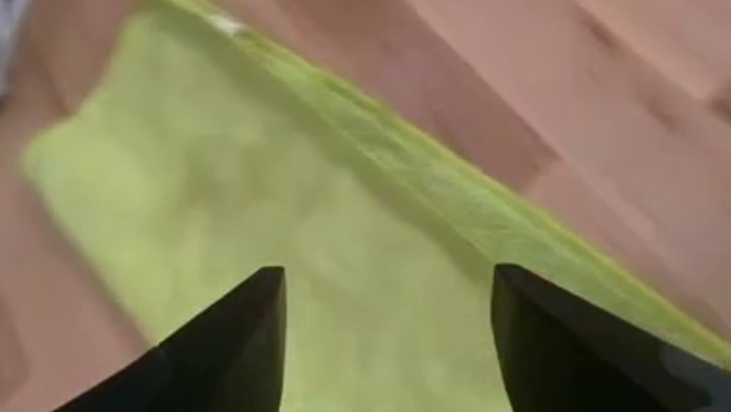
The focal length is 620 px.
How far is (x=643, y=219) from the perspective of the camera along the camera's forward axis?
0.21 metres

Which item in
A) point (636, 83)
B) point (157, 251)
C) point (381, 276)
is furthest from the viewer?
point (157, 251)

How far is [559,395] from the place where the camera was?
0.269 ft

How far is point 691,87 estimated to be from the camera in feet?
0.69

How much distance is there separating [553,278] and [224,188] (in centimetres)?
15.1

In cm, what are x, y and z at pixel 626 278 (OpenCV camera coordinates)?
(8.5, 2.4, 20.8)

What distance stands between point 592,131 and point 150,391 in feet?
0.63

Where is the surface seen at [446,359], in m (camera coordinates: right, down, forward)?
(0.029, 0.055, 0.229)

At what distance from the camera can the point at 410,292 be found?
0.785 ft

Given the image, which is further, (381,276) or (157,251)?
(157,251)

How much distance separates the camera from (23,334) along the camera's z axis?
1.072 ft

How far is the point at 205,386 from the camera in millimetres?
64

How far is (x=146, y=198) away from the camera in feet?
1.00

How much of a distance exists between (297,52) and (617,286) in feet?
0.55

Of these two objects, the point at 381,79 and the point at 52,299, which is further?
the point at 52,299

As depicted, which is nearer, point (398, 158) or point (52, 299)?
point (398, 158)

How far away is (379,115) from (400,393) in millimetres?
110

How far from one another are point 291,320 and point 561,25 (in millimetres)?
156

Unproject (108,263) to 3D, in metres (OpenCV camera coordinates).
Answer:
(-0.131, 0.029, 0.310)

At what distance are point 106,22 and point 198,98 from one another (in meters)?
0.09

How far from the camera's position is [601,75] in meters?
0.22

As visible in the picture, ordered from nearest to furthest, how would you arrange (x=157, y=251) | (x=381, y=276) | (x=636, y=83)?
(x=636, y=83), (x=381, y=276), (x=157, y=251)

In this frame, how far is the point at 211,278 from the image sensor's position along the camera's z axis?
0.920 feet
